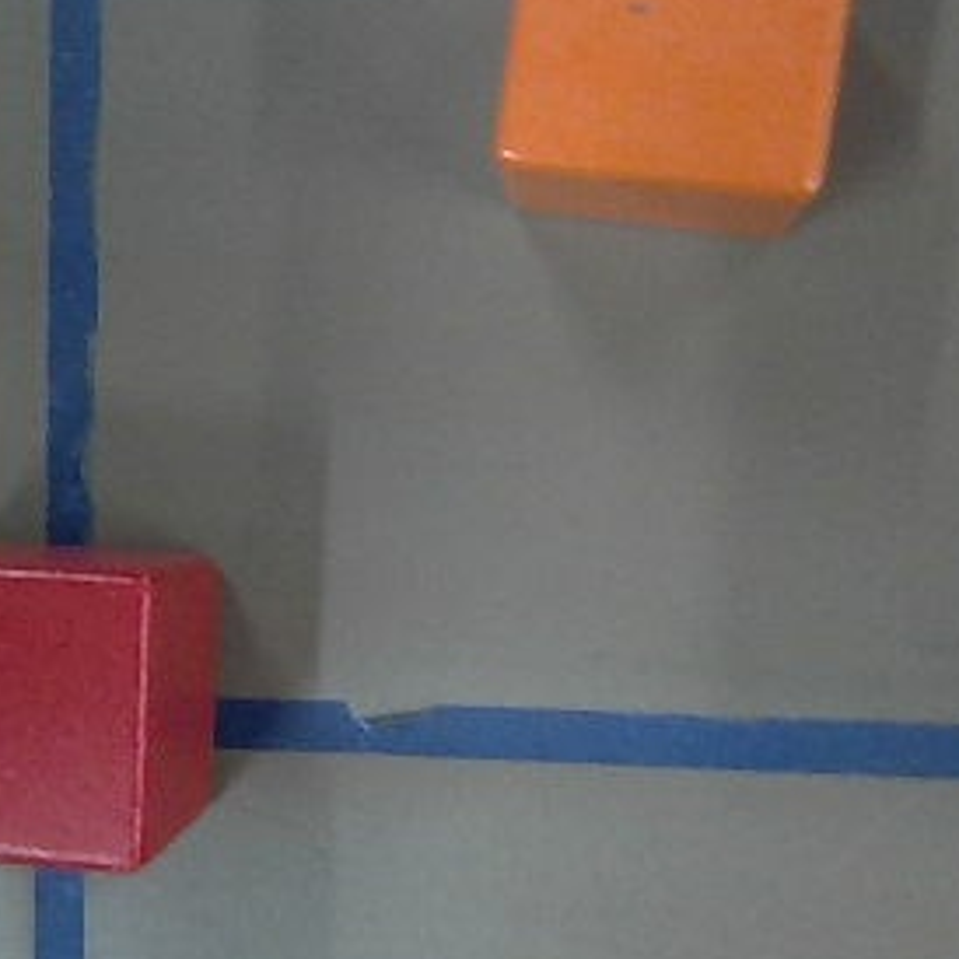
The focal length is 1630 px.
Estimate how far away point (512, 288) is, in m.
0.30
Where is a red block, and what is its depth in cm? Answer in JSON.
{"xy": [43, 677], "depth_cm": 26.4}
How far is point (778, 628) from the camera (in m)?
0.29
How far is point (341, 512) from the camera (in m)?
0.30
